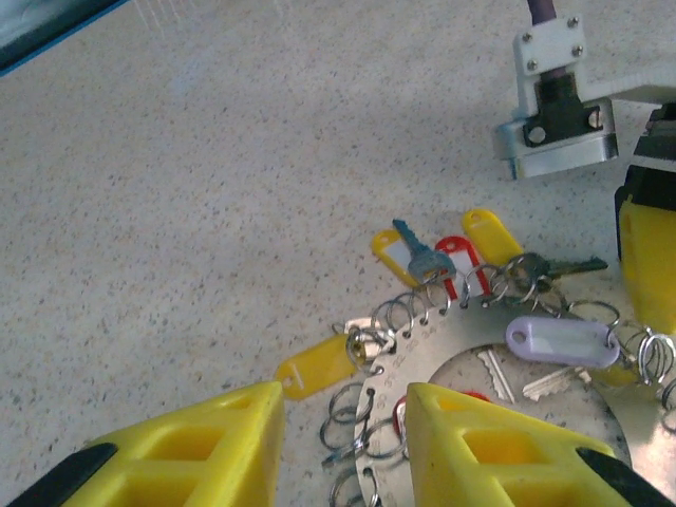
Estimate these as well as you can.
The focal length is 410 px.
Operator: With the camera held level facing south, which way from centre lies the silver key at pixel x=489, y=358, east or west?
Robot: west
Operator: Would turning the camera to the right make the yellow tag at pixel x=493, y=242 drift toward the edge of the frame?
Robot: no
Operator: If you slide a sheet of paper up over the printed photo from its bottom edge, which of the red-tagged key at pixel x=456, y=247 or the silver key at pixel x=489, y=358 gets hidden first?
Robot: the silver key
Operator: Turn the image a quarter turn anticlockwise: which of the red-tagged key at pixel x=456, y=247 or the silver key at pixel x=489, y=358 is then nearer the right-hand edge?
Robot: the silver key
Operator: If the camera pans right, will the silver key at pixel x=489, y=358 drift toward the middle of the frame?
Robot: yes
